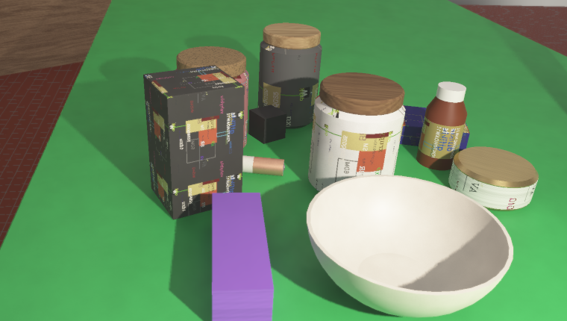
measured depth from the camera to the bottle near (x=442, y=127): 23 inches
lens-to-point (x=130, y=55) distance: 36 inches
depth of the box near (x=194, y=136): 18 inches
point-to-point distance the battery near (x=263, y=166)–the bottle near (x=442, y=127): 8 inches
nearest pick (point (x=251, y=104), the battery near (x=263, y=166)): the battery near (x=263, y=166)
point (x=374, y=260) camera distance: 18 inches
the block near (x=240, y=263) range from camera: 15 inches
